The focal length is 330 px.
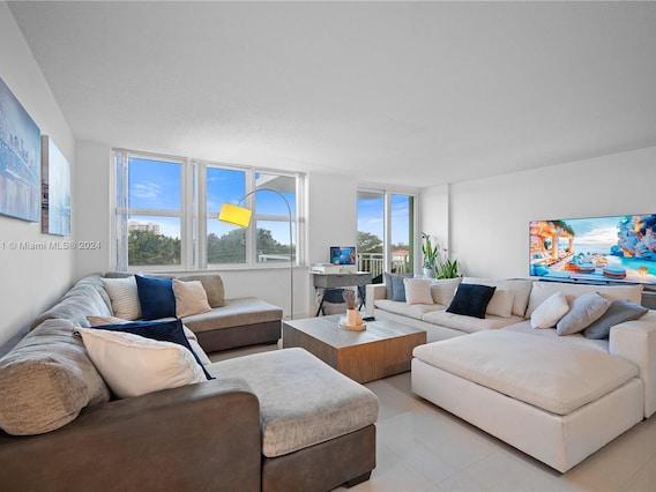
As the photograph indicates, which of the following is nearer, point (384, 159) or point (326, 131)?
point (326, 131)

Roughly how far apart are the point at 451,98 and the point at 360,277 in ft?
10.5

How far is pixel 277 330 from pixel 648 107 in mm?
4087

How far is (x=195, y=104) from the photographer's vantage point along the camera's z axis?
9.07 ft

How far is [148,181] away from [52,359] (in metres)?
3.87

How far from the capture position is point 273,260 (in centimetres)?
523

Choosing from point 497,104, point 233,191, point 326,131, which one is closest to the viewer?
point 497,104

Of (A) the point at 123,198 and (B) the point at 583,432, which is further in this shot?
(A) the point at 123,198

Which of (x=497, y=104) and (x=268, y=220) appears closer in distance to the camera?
(x=497, y=104)

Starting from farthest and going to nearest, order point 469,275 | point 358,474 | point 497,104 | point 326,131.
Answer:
point 469,275 → point 326,131 → point 497,104 → point 358,474

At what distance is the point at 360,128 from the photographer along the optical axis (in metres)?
3.36

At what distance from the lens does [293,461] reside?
1.37 metres

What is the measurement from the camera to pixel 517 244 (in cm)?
531

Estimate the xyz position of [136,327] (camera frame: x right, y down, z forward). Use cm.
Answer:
(-92, 39, 156)

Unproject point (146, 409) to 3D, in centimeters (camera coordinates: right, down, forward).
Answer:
(-63, 56, 112)

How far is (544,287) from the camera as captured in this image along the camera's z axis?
3349mm

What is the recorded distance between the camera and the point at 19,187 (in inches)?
63.8

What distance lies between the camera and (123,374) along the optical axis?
1244mm

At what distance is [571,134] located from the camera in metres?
3.53

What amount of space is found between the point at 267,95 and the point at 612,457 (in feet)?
10.4

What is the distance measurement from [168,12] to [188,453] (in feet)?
6.63

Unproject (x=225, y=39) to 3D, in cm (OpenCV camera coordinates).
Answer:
(-60, -120, 190)

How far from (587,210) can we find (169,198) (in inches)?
226
